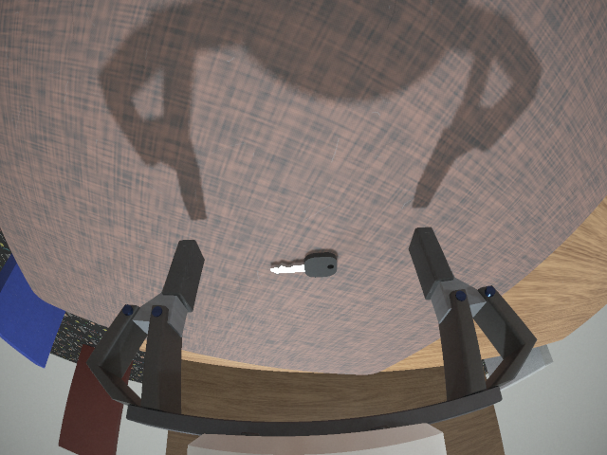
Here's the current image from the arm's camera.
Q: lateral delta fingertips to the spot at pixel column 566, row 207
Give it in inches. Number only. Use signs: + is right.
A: 7.3
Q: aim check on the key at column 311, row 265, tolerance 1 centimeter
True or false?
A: False.
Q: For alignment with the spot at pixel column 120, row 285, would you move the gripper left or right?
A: left
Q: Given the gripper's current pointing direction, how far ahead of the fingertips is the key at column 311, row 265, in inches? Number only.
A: 0.4
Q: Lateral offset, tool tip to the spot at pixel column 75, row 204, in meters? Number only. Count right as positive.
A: -0.131
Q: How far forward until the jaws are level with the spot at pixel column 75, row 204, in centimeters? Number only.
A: 1.5
